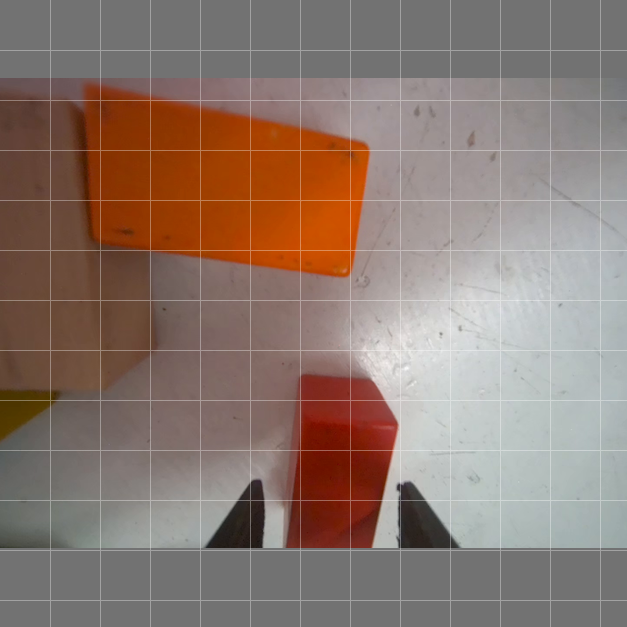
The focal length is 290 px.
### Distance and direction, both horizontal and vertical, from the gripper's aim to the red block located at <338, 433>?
right by 0.003 metres and up by 0.027 metres

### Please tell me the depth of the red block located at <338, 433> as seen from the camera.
0.083 metres

